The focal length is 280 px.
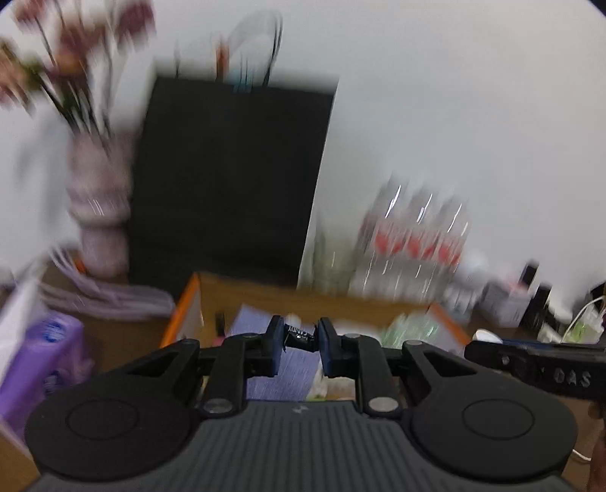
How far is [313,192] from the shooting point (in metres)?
0.356

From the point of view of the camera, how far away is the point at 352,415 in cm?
5.6

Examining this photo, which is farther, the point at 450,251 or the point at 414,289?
the point at 414,289

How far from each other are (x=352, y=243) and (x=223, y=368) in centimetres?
43.9

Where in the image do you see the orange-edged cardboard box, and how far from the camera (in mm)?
(181, 302), 277 mm

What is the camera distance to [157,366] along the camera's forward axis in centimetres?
7.6

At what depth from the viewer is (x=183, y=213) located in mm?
355

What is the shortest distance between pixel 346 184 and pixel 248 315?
0.916ft

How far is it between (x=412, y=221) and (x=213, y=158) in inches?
13.18

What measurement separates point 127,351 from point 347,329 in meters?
0.271

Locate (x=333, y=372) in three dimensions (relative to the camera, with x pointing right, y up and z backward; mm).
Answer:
(11, -42, -94)

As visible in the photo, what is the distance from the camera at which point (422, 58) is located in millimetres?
379

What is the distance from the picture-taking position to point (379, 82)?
399mm

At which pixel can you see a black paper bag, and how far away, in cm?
(227, 182), 34.7 cm

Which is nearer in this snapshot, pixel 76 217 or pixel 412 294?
pixel 76 217

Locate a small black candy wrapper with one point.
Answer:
(299, 336)

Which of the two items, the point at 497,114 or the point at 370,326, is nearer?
the point at 370,326

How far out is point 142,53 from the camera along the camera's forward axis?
34.9cm

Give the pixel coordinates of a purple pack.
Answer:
(42, 363)

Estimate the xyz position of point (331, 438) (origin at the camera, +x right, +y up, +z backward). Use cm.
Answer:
(0.6, -3.8, -4.9)

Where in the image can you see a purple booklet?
(283, 372)

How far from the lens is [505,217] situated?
498 millimetres

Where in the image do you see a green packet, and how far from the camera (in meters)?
(408,327), 0.351 meters
